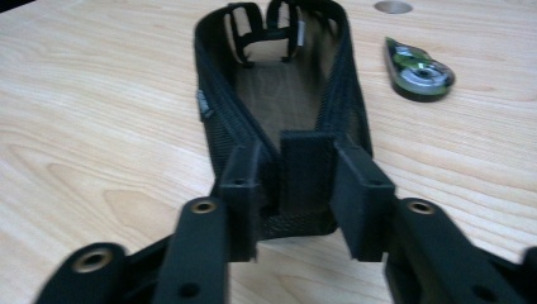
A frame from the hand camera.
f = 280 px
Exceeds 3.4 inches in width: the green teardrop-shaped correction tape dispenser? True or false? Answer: False.
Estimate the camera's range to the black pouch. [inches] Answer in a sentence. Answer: The black pouch appears at a camera distance of 9.4 inches.
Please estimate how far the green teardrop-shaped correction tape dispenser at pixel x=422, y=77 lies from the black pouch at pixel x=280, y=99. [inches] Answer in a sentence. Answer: The distance from the green teardrop-shaped correction tape dispenser at pixel x=422, y=77 to the black pouch at pixel x=280, y=99 is 4.8 inches.
